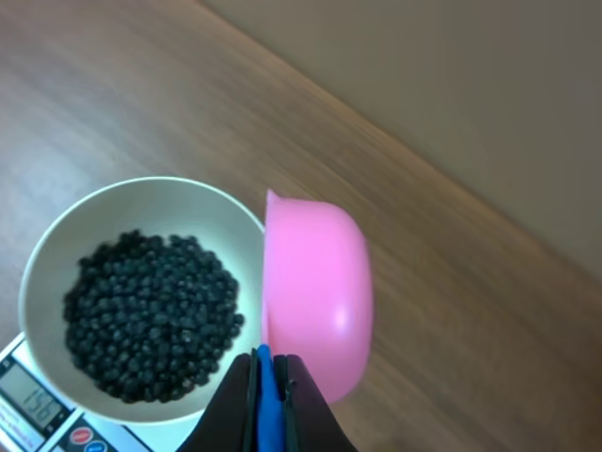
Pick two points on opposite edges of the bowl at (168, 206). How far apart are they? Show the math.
Actual size ~ 16.6 cm
Opposite edges: (136, 422), (144, 178)
Apparent size = sqrt((144 - 136)**2 + (422 - 178)**2) = 244 px
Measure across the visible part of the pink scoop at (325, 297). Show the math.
Actual size ~ 3.5 cm
Opposite edges: (262, 295), (371, 300)
Apparent size = sqrt((371 - 262)**2 + (300 - 295)**2) = 109 px
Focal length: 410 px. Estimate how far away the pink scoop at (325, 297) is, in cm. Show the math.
Depth = focal length * actual size / apparent size = 410 * 3.5 / 109 = 13.2 cm
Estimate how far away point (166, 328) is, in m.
0.302
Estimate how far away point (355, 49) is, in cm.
45.5
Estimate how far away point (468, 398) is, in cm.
37.3
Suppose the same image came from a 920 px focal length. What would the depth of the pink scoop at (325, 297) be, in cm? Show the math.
Depth = focal length * actual size / apparent size = 920 * 3.5 / 109 = 29.5 cm
